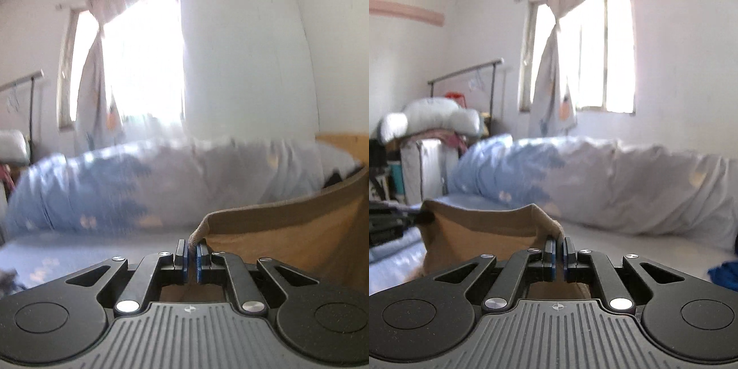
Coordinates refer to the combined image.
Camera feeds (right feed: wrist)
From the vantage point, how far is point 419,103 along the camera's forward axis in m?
1.167

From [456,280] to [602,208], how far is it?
68.7 cm

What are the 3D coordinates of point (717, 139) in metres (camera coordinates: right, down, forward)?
(0.989, -0.281, 0.989)

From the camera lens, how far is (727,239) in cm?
55.4

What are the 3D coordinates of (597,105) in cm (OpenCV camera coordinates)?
(30.2, -55.0, 140.6)

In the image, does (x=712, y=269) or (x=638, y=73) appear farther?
(x=638, y=73)

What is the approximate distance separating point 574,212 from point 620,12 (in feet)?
4.846

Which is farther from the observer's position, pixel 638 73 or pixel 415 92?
pixel 415 92

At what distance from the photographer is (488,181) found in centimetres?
93.9

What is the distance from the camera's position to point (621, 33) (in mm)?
1178

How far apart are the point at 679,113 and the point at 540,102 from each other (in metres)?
0.916

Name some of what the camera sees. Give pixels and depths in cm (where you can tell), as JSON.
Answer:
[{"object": "clothes rail", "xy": [468, 71], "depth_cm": 157.8}, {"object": "window", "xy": [601, 57]}, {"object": "tan garment", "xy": [482, 233]}, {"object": "bed", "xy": [646, 250], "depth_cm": 61.6}]

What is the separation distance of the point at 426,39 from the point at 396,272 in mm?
2353

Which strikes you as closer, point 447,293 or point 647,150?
point 447,293

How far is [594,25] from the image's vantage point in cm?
125.4

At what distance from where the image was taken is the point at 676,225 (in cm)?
66.1

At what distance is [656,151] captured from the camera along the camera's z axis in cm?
72.8

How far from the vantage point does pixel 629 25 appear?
1123 mm
